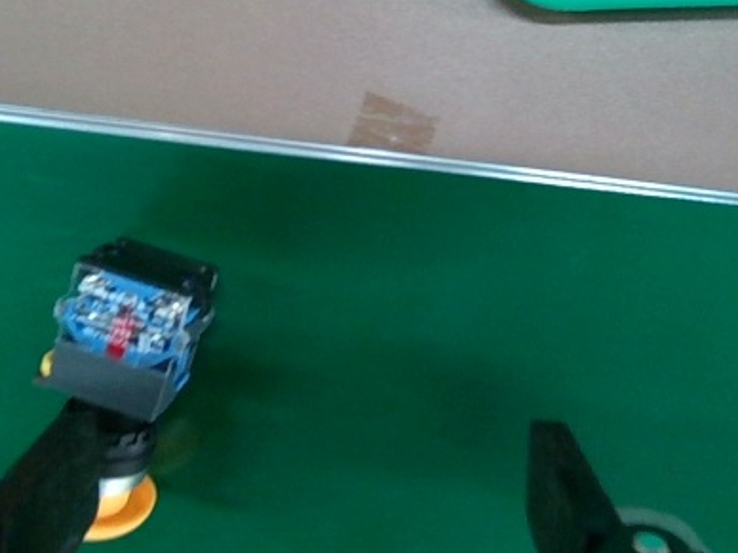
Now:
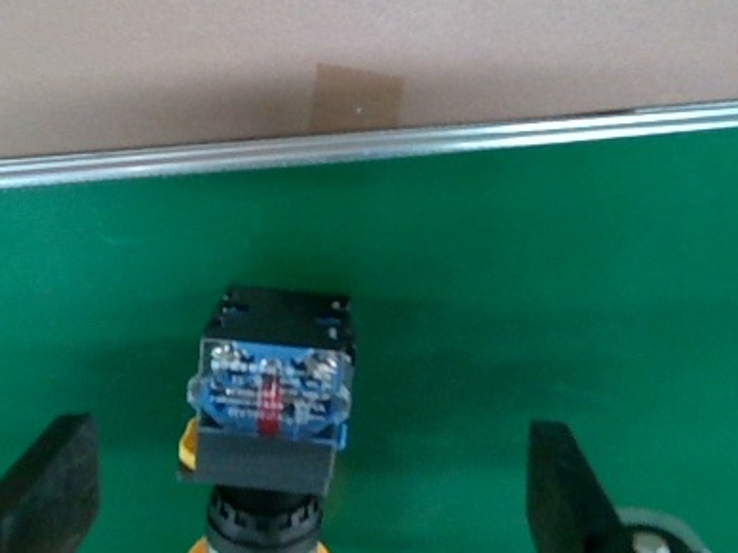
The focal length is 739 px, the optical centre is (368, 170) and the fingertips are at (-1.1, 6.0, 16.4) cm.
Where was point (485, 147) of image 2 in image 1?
[465, 173]
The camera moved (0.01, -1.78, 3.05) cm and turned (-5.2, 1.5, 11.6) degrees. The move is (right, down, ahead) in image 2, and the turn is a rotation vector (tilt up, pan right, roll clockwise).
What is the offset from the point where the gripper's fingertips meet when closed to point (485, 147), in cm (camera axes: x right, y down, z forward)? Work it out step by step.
In image 1: (465, 173)
Lens distortion: small
Corrected for the turn = (465, 173) rotated by (5.2, -1.5, -11.6) degrees = (438, 89)
Disparity in y = 89 - 147 = -58 px
Pixels from centre = 89 - 170 = -81 px
Depth = (focal length * move down - pixels from centre * move ahead) / disparity = (739 * (-1.78) - (-81) * 3.05) / (-58) = (-1315.42 - (-247.05)) / (-58) = -1068.37 / (-58) = 18.4 cm
Right of the camera = (x - centre x) * depth / focal length = (485 - 368) * 18.4 / 739 = 2.9 cm
Down from the camera = (y - centre y) * depth / focal length = (147 - 170) * 18.4 / 739 = -0.6 cm
Offset = (right, down, depth) - fingertips = (2.9, -0.6, 18.4) - (-1.1, 6.0, 16.4) = (4.0, -6.6, 2.0) cm
Between the fingers? no
